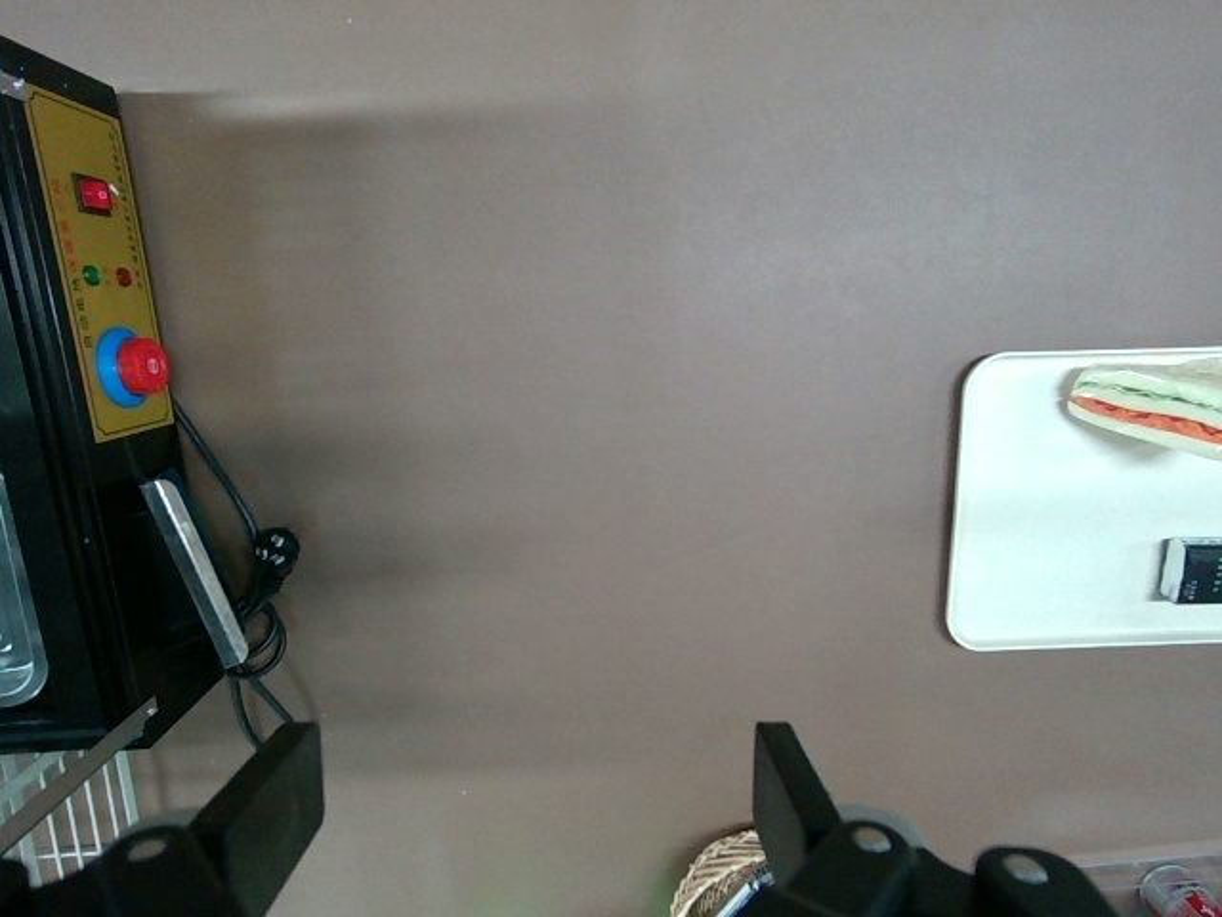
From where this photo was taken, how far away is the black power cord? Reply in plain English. Maybe 590 millimeters.
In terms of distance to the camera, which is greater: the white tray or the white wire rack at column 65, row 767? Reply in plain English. The white tray is further.
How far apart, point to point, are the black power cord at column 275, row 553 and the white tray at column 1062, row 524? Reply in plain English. Around 649 millimeters, point to point.
